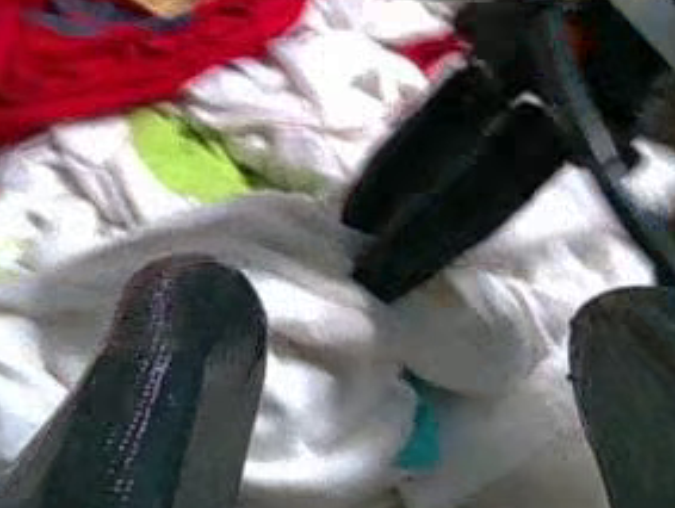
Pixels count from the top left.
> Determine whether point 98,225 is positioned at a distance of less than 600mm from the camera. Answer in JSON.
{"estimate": true}
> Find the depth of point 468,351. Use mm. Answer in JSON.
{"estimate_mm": 303}
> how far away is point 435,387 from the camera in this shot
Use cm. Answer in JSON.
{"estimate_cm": 30.4}
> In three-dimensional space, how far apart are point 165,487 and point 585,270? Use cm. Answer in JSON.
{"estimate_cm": 31.0}
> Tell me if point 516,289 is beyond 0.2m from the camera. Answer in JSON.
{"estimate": true}
